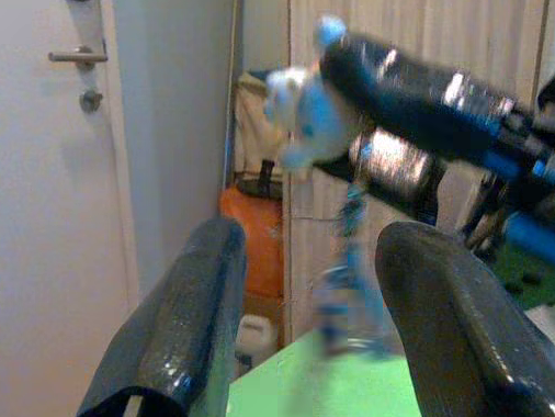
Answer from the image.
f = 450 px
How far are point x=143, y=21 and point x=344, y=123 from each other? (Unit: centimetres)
About 88.5 cm apart.
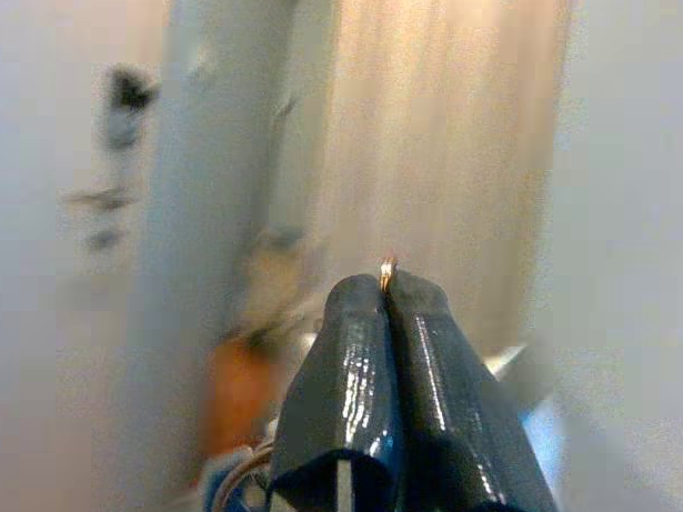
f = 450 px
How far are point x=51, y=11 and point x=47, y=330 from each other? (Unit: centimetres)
About 55.0 cm apart.
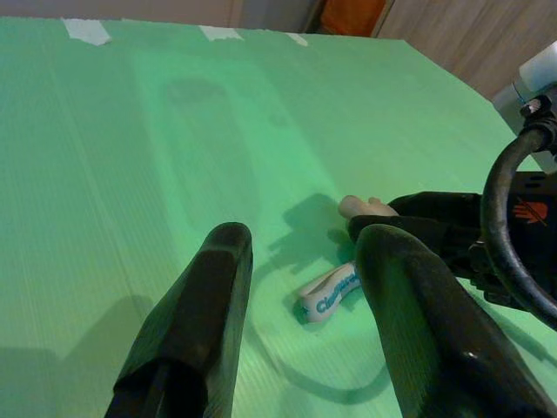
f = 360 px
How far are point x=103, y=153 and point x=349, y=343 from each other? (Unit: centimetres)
About 19.0 cm apart.
